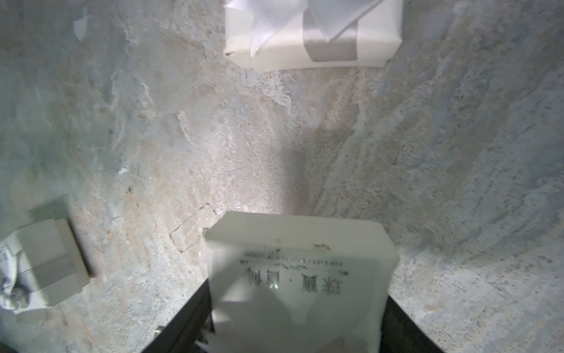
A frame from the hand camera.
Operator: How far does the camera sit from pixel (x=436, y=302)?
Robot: 4.6 inches
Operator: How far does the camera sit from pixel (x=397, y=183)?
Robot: 4.4 inches
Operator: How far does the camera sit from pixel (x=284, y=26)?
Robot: 3.2 inches
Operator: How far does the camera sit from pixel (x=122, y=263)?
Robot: 7.6 inches
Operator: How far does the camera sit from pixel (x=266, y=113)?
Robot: 5.0 inches
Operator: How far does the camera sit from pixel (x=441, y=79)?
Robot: 3.9 inches
